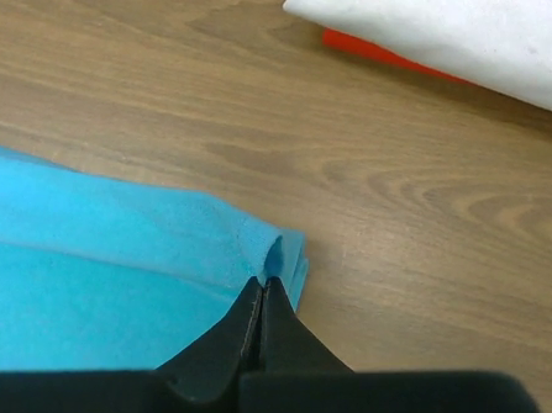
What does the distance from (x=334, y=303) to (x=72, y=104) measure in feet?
0.536

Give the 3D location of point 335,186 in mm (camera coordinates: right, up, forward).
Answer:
(29, 9, 235)

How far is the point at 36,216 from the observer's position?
23.1 cm

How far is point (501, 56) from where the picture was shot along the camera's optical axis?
190 millimetres

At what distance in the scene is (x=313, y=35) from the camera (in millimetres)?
243

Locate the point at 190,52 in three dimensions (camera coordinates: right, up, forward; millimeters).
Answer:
(-43, 77, 245)

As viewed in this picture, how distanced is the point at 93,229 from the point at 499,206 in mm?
194

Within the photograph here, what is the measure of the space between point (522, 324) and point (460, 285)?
35 millimetres

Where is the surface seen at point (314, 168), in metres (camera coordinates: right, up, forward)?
(0.019, 0.018, 0.236)

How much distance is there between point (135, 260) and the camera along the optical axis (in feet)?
0.747

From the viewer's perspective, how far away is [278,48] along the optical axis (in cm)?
24.3

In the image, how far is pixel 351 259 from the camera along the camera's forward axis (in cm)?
23.1

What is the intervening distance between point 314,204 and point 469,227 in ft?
0.247

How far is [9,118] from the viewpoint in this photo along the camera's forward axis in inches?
9.70

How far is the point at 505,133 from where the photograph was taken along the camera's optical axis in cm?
23.3

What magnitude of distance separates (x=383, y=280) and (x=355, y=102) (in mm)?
87

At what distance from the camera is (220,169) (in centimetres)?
23.8

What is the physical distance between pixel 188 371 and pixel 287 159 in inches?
6.61
